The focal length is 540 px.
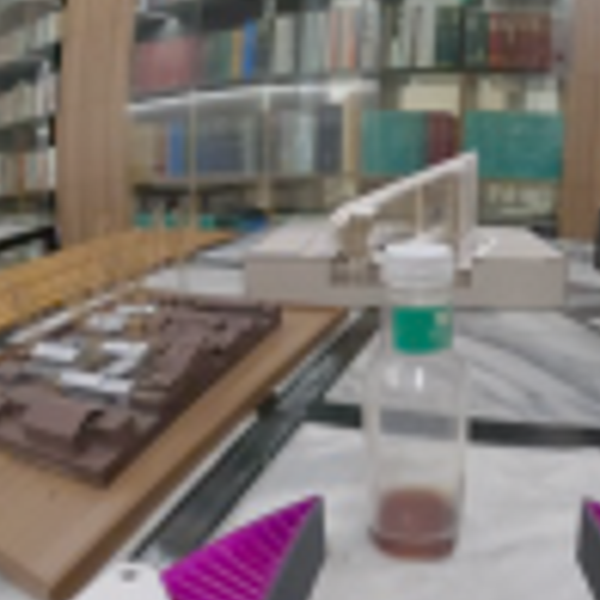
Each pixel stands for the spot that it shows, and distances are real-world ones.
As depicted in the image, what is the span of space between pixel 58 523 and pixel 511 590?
1.092ft

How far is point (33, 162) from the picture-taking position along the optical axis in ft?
10.624

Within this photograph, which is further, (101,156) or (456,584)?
(101,156)

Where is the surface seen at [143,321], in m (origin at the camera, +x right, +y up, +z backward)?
(-0.210, -0.027, -0.688)

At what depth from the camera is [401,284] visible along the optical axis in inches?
11.42

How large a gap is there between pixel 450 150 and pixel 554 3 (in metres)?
0.828

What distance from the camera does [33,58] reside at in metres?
3.077

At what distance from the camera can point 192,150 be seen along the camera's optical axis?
2.695 meters

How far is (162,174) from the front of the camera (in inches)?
110.49

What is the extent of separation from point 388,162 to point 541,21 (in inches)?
36.54

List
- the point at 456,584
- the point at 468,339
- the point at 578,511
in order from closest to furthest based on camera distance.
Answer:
the point at 456,584 < the point at 578,511 < the point at 468,339

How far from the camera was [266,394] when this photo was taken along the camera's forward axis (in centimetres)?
58.4

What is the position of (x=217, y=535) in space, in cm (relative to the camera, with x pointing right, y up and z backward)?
(-7.1, -17.1, -37.0)

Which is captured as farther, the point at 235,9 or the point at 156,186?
the point at 156,186

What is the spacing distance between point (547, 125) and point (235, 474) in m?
2.070

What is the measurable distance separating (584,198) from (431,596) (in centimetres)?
210.5

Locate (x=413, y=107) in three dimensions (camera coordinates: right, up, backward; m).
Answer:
(0.463, 0.851, -2.217)

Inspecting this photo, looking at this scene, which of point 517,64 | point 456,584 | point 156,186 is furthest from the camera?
point 156,186

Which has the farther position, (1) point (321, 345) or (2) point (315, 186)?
(2) point (315, 186)

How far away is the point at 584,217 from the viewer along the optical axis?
1.996 meters

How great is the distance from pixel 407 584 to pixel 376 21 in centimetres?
236.2

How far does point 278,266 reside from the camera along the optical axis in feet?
2.941

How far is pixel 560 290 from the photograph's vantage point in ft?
2.615
